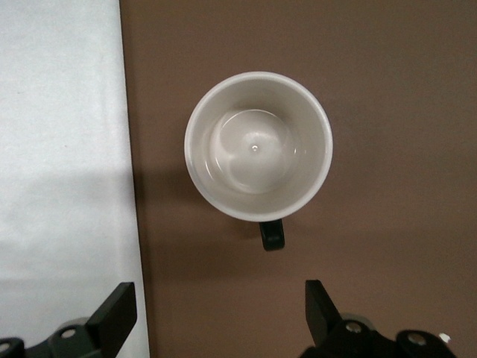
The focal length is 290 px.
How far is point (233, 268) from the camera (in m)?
0.287
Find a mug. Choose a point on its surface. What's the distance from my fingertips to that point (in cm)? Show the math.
Where the fingertips would meet: at (221, 285), depth: about 16.4 cm
Mug: at (258, 139), depth: about 26.9 cm
Forward = object depth - fingertip depth = 26.9 - 16.4 = 10.5 cm
Right of the fingertips: about 2.8 cm
Down from the fingertips: about -9.7 cm
Total distance = sqrt(forward^2 + right^2 + down^2) = sqrt(10.5^2 + 2.8^2 + (-9.7)^2) = 14.6 cm
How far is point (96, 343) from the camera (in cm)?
10.8
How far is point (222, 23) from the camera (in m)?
0.262
